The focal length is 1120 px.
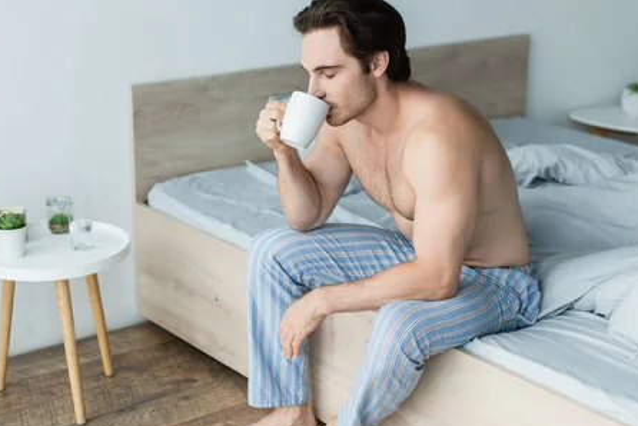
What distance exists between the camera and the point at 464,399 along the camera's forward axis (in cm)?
207

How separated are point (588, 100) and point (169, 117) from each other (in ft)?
5.65

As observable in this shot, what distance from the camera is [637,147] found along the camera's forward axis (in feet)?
11.3

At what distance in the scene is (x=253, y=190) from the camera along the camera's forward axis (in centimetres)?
294

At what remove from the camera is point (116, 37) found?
2880 mm

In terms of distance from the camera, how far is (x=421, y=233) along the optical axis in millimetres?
2033

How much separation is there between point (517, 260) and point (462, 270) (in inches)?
4.4

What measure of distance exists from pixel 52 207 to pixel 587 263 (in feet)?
4.10

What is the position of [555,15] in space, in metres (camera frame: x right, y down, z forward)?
(0.81, -0.67, 3.83)

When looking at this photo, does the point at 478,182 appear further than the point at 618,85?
No

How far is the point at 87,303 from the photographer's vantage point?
297 cm

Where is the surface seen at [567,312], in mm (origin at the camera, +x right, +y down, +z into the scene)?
(493, 198, 2228)

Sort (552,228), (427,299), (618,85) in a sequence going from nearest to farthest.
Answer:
(427,299), (552,228), (618,85)

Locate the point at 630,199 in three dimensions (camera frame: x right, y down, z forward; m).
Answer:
(0.71, -0.03, 2.58)

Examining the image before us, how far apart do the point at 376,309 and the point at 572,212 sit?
686 mm

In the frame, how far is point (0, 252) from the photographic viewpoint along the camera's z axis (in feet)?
8.12

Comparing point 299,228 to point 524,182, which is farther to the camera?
point 524,182

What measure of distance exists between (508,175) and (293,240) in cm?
46

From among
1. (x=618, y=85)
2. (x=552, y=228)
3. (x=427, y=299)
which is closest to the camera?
(x=427, y=299)

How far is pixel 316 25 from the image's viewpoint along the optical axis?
2109mm

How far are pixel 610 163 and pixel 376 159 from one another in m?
1.01

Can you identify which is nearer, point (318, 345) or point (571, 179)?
point (318, 345)

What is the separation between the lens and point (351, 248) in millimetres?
2354
